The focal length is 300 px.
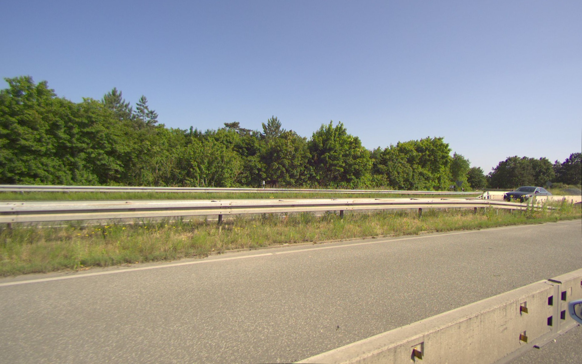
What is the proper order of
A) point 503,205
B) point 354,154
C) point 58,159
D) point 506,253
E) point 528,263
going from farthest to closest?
1. point 354,154
2. point 58,159
3. point 503,205
4. point 506,253
5. point 528,263

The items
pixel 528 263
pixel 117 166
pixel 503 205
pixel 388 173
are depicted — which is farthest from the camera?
pixel 388 173

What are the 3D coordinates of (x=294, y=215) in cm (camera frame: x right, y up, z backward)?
(5, -94, -923)

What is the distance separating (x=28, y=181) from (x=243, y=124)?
2168 inches

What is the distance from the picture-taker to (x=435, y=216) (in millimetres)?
11437

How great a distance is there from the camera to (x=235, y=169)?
28428 mm

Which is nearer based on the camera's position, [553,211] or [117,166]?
[553,211]

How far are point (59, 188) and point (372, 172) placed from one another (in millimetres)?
33481

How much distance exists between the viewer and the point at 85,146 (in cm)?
2418

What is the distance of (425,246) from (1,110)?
25.6m

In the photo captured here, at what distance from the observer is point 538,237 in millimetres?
8663

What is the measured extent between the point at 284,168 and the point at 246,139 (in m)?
19.2

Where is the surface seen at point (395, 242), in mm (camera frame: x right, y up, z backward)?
(2518, -1370, -7354)

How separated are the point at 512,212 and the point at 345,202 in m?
9.41

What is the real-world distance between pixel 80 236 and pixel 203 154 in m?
21.2

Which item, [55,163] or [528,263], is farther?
[55,163]

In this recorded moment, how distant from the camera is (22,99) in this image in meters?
21.9

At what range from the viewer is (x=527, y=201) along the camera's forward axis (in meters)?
15.7

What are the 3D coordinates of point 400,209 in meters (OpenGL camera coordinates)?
(4.11, -0.92, -11.44)

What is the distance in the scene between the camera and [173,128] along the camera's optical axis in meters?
55.8

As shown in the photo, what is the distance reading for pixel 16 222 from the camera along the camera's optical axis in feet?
19.0

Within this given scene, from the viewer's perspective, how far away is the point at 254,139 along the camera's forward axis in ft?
162

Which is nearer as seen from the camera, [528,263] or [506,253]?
[528,263]
